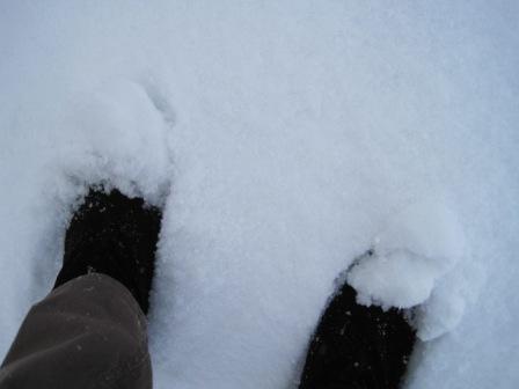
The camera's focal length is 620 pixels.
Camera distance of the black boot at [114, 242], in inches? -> 26.4 inches
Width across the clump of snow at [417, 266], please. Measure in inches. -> 5.1 inches
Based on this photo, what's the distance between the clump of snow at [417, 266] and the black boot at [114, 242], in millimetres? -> 325 millimetres
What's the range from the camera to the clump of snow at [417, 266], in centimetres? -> 63.9 centimetres
